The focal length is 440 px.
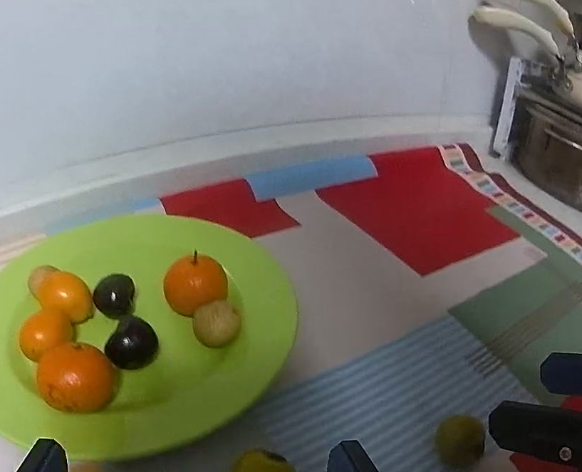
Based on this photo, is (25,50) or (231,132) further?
(231,132)

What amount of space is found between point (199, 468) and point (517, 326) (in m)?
0.252

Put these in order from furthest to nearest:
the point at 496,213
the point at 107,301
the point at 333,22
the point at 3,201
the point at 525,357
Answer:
the point at 496,213 → the point at 333,22 → the point at 3,201 → the point at 525,357 → the point at 107,301

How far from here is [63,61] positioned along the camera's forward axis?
0.290 meters

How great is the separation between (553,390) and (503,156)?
551 millimetres

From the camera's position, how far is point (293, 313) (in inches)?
10.12

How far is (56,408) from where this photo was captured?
0.583 ft

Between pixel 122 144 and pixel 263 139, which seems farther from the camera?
pixel 263 139

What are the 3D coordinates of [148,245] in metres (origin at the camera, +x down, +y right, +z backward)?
(0.005, -0.107, -0.320)

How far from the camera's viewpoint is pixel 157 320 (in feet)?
0.860

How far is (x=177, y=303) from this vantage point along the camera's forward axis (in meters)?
0.254

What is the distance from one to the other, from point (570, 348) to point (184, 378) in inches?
11.43

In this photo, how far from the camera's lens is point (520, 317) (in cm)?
30.9

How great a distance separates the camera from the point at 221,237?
0.323 m

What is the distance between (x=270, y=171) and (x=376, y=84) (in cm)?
17.3

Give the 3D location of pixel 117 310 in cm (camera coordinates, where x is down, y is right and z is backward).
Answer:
(4.4, -10.7, -25.2)

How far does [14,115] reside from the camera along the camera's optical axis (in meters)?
0.286

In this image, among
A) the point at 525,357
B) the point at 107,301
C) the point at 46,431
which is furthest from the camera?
the point at 525,357

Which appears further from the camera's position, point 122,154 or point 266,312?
point 122,154

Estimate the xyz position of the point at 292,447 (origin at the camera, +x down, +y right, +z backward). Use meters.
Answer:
(0.104, 0.004, -0.200)

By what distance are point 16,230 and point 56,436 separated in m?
0.210

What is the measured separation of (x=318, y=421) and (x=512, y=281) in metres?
0.234

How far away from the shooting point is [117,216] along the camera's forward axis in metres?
0.346
